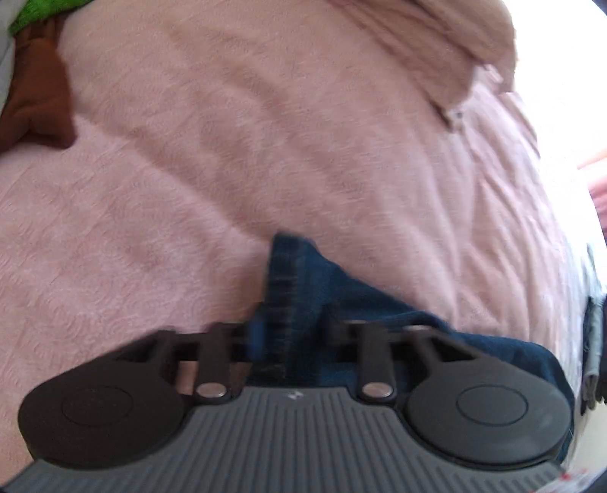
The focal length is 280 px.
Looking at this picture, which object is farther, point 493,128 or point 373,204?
point 493,128

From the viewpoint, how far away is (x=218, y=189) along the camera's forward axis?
165 mm

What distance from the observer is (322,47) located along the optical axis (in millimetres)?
221

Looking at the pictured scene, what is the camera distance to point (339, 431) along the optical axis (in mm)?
47

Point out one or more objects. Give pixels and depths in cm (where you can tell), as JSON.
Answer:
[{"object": "pink bedcover", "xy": [190, 171], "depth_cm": 16.0}, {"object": "jeans", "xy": [304, 288]}]

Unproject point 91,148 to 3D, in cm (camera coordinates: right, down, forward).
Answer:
(-12.9, -5.6, 13.6)

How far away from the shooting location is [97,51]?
14.3 cm

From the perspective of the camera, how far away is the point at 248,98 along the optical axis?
183 mm

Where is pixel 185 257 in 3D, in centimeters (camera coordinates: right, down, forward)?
(-6.0, 1.0, 14.6)

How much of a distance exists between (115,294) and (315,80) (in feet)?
0.688

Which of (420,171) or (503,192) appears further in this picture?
(503,192)

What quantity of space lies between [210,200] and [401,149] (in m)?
0.163

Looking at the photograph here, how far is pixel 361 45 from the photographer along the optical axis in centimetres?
24.8

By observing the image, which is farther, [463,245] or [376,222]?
[463,245]

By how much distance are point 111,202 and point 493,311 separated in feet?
1.125

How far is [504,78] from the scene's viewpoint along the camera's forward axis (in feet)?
0.794

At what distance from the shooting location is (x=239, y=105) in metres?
0.179

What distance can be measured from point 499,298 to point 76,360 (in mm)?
360
